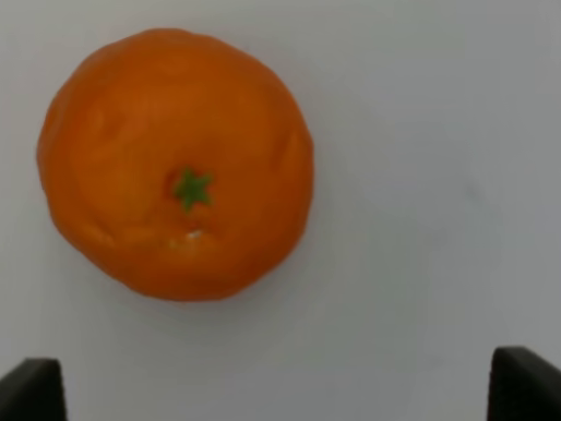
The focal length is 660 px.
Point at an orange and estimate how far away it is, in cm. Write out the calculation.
Location: (177, 163)
Opposite edges: (71, 78), (289, 252)
Span in pixels = √((289 - 71)² + (252 - 78)²) = 279 px
Physical span ≈ 6.9 cm
Depth = focal length × physical span / span in pixels = 660 × 6.9 / 279 = 16.3 cm
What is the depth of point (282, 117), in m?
0.160
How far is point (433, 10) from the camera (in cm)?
20.5
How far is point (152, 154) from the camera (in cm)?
14.9
